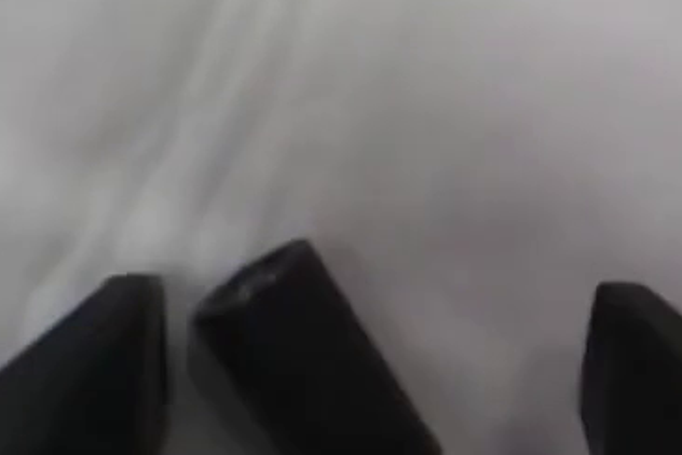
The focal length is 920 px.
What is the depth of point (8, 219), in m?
0.121
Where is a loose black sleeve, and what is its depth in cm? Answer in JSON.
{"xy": [317, 383], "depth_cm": 11.2}
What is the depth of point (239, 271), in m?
0.117
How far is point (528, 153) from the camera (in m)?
0.136
